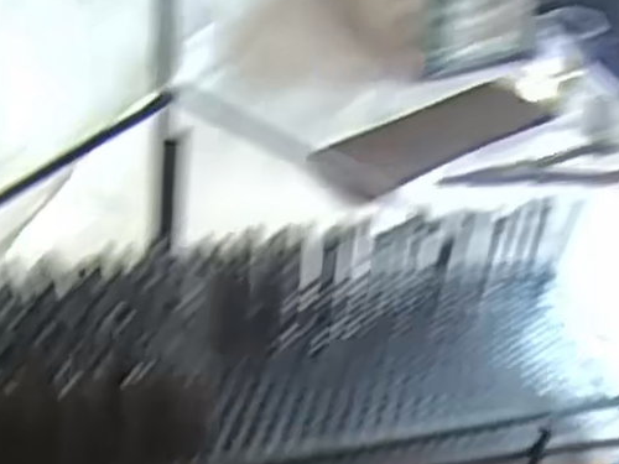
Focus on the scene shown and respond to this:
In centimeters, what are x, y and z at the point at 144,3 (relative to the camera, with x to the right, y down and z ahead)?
(-21.4, -29.4, 120.4)

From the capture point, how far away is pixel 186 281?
21.52 inches

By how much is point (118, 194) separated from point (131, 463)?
0.351 meters

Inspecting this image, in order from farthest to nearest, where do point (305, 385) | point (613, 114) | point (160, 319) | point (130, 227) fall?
point (613, 114) → point (130, 227) → point (305, 385) → point (160, 319)

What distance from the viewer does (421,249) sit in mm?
677

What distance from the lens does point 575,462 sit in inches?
24.87

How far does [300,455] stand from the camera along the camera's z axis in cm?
54.1

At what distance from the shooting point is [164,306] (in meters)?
0.528

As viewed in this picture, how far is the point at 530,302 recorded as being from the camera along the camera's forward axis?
2.284ft

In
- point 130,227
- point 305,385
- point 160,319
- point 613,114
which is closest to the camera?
point 160,319

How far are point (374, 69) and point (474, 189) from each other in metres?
0.214

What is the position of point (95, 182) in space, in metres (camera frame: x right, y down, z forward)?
(-0.191, -0.045, 0.819)

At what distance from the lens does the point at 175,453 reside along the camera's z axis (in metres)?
0.533

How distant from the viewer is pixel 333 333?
24.60 inches

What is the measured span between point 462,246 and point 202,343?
24.1 centimetres

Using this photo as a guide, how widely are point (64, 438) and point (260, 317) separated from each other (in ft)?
0.543

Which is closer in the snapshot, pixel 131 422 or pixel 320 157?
pixel 131 422

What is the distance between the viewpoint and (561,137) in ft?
3.184

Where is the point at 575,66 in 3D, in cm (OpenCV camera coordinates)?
(27.4, -17.1, 103.7)

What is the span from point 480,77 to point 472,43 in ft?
0.152

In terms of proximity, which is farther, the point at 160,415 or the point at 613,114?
the point at 613,114

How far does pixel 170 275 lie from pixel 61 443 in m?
0.120

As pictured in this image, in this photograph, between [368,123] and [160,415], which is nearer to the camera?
[160,415]
